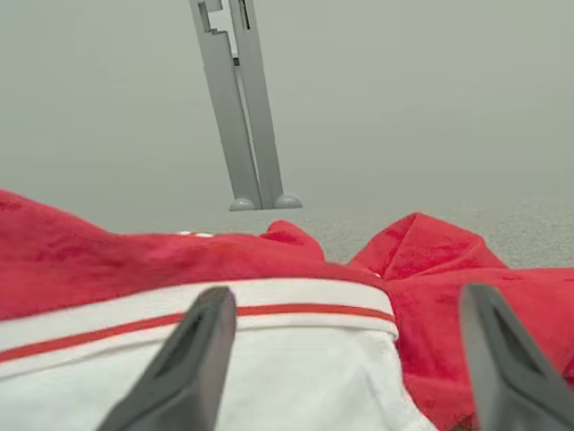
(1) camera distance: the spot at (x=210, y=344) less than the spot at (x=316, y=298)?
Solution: Yep.
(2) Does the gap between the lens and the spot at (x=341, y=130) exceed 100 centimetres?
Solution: Nope.
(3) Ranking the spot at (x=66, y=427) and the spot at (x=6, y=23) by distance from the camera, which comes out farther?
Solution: The spot at (x=6, y=23).
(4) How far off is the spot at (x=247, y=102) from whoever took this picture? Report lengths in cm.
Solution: 76.9 centimetres.
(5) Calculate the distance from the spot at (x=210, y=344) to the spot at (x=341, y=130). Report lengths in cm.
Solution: 68.9 centimetres.
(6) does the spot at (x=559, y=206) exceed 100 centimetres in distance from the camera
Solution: Nope.
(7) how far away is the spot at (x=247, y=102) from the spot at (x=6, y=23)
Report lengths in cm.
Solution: 32.9 centimetres.
